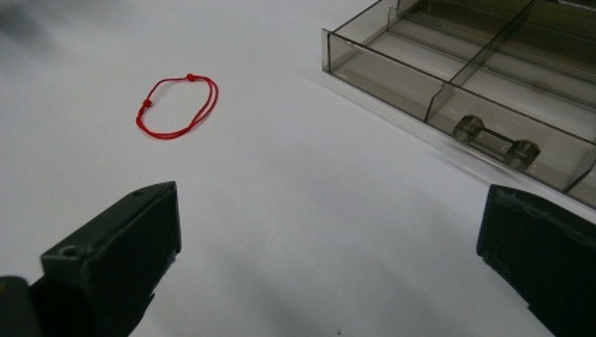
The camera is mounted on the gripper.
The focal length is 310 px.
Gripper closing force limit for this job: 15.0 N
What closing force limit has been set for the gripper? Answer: 15.0 N
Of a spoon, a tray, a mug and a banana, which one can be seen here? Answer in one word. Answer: Tray
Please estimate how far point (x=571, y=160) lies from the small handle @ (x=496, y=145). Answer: approximately 3.2 centimeters
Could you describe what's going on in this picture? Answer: A thin red cord loop, like a bracelet, lies on a plain pale surface. At the upper right is part of a see-through, smoky-tinted tray with dividers, and two dark gripper fingers reach in from the lower left and right.
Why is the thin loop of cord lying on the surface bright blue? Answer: The loop of cord is actually red, not blue.
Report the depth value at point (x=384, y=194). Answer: approximately 14.5 centimeters
